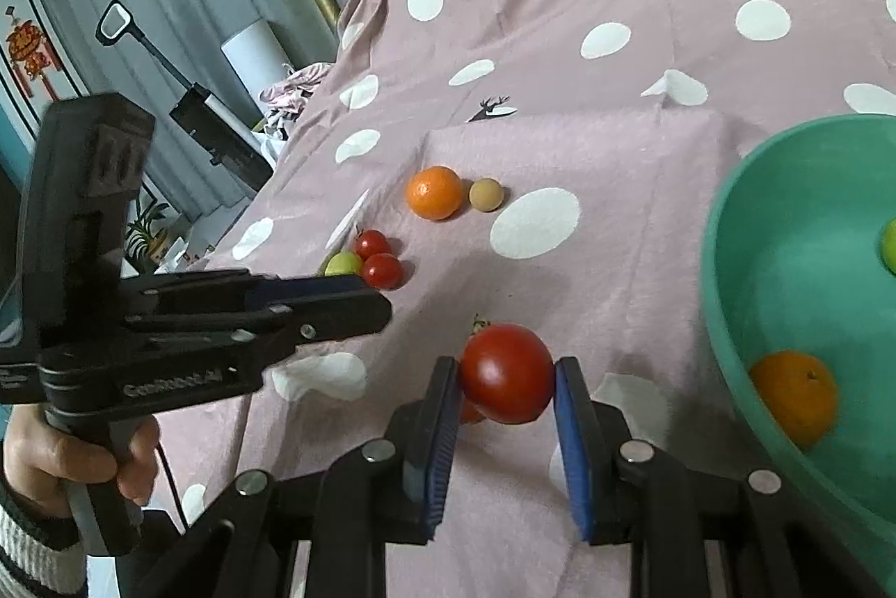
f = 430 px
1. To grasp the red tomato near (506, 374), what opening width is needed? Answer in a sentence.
The red tomato near (506, 374) is roughly 1.0 in across.
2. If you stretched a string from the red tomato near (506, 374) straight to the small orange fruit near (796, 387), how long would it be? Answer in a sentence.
The straight-line distance between the red tomato near (506, 374) and the small orange fruit near (796, 387) is 4.4 in.
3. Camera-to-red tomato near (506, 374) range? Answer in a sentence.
In this image, the depth of the red tomato near (506, 374) is roughly 4.3 in.
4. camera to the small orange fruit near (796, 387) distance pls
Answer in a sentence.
The small orange fruit near (796, 387) lies at roughly 5.1 in from the camera.
